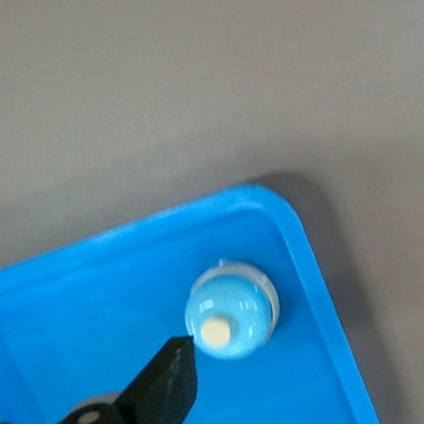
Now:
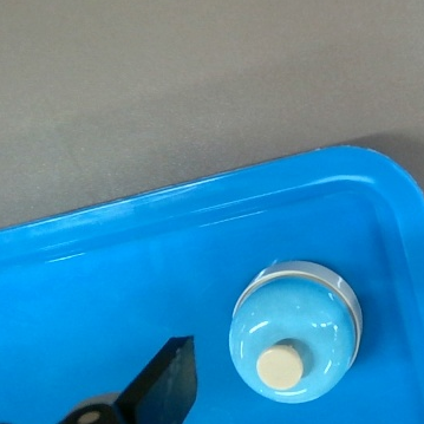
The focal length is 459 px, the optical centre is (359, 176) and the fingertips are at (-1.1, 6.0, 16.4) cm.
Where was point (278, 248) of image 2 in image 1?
[217, 253]
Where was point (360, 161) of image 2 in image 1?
[255, 195]
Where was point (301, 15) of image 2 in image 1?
[212, 98]
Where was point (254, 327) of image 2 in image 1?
[199, 307]
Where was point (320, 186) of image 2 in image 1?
[233, 212]
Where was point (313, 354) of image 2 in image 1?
[238, 322]
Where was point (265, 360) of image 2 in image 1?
[206, 328]
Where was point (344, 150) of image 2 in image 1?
[243, 188]
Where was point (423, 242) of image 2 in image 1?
[301, 246]
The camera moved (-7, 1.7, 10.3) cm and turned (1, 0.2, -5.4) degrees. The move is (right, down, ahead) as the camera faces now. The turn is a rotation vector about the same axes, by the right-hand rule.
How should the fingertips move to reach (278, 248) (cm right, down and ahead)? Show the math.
Match in image 1: (217, 253)
Lens distortion: small
With the camera's turn undone = (217, 253) rotated by (-1, -0.2, 5.4) degrees = (208, 247)
Parallax in x = 208 - 278 = -70 px
Pixels from centre = 208 - 359 = -151 px
Depth = (focal length * move right - pixels from centre * move ahead) / parallax = (459 * (-7) - (-151) * 10.3) / (-70) = (-3213 - (-1555.3)) / (-70) = -1657.7 / (-70) = 23.7 cm
Right of the camera = (x - centre x) * depth / focal length = (278 - 359) * 23.7 / 459 = -4.2 cm
Down from the camera = (y - centre y) * depth / focal length = (248 - 176) * 23.7 / 459 = 3.7 cm
From the fingertips = (right, down, depth) - fingertips = (-4.2, 3.7, 23.7) - (-1.1, 6.0, 16.4) = (-3.1, -2.3, 7.3) cm
Between the fingers? no
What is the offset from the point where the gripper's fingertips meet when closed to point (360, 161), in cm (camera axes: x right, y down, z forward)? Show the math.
Match in image 1: (255, 195)
Lens distortion: small
With the camera's turn undone = (255, 195) rotated by (-1, -0.2, 5.4) degrees = (252, 193)
Parallax in x = 252 - 360 = -108 px
Pixels from centre = 252 - 359 = -107 px
Depth = (focal length * move right - pixels from centre * move ahead) / parallax = (459 * (-7) - (-107) * 10.3) / (-108) = (-3213 - (-1102.1)) / (-108) = -2110.9 / (-108) = 19.5 cm
Right of the camera = (x - centre x) * depth / focal length = (360 - 359) * 19.5 / 459 = 0.0 cm
Down from the camera = (y - centre y) * depth / focal length = (161 - 176) * 19.5 / 459 = -0.6 cm
From the fingertips = (right, down, depth) - fingertips = (0.0, -0.6, 19.5) - (-1.1, 6.0, 16.4) = (1.1, -6.6, 3.1) cm
Between the fingers? no
